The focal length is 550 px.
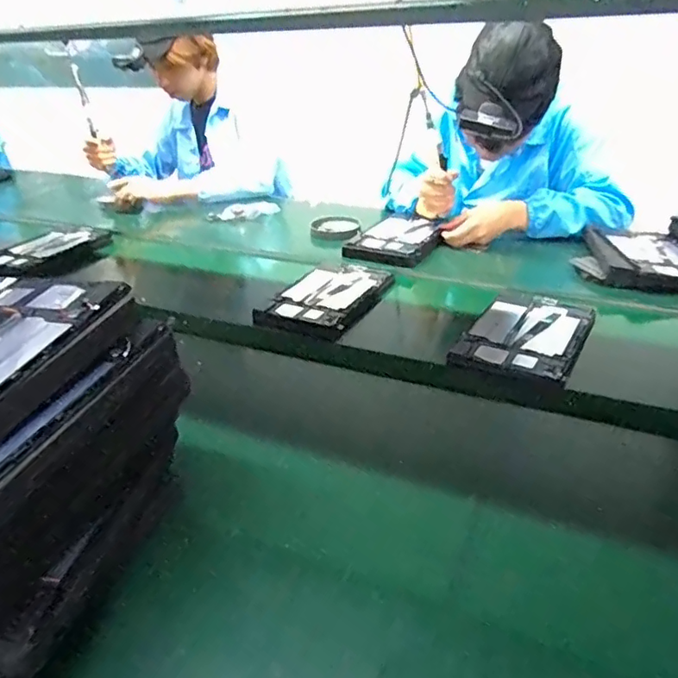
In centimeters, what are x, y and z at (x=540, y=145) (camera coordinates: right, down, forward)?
(49.1, -47.2, 134.2)

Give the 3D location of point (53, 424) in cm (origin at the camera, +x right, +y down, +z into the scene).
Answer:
(-19.4, 5.8, 37.4)

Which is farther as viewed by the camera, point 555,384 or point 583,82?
point 583,82

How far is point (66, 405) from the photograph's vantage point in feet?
1.287

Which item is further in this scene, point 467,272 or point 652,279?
point 467,272

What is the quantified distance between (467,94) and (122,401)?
99.3 cm

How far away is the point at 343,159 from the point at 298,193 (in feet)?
0.608

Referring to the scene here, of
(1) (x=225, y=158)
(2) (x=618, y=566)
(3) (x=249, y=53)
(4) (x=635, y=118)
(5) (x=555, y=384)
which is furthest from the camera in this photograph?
(1) (x=225, y=158)

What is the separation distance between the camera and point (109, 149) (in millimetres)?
1601

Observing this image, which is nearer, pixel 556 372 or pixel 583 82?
pixel 556 372

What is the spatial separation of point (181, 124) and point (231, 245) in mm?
655

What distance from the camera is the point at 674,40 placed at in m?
1.165

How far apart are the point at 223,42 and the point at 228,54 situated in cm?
3.3

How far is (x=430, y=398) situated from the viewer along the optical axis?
2.374 ft

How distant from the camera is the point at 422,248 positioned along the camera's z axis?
1.149 metres

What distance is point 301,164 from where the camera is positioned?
178.2 centimetres

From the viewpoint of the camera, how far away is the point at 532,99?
3.711 ft

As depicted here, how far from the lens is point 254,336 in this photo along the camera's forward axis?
86.8 centimetres

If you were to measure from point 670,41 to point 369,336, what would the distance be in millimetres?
898

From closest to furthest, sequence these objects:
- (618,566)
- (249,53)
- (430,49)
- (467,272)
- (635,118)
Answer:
(618,566)
(467,272)
(635,118)
(430,49)
(249,53)

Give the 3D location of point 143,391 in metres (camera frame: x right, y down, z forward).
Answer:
(-0.165, 0.044, 0.464)

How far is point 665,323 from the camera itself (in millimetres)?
952

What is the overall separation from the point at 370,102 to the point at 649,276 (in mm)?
1033
